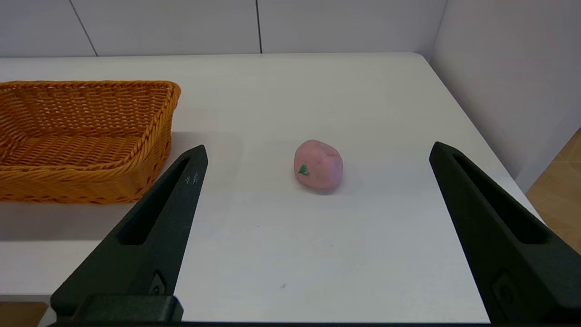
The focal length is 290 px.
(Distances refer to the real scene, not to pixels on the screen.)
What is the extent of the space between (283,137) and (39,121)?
1.155 feet

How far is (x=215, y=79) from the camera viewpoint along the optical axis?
0.567 metres

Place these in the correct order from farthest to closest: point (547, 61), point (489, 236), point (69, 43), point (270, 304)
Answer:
point (69, 43) → point (547, 61) → point (270, 304) → point (489, 236)

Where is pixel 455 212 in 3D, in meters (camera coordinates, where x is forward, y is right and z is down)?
(0.101, 0.057, 0.016)

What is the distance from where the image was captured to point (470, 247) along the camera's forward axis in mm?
92

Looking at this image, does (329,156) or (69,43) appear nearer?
(329,156)

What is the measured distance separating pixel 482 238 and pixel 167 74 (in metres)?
0.626

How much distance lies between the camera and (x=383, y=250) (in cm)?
27.8

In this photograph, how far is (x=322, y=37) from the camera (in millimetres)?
632

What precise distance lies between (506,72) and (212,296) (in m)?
0.474

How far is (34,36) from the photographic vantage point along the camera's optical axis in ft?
2.124

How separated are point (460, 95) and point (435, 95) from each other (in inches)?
2.82

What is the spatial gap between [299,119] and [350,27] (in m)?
0.298

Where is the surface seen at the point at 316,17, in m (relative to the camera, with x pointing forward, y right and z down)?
(0.604, 0.054, -0.308)

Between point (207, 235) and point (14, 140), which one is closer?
point (207, 235)

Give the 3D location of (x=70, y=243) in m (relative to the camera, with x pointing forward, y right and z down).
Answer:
(0.292, -0.221, 0.078)

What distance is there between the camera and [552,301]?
0.200 ft

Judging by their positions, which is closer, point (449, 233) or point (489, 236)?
point (489, 236)

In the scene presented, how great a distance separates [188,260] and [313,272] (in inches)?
4.61

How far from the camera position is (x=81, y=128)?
0.423 m

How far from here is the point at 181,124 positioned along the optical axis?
0.449 meters

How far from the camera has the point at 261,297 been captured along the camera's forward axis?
247mm

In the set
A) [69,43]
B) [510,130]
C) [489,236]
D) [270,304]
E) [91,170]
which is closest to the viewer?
[489,236]
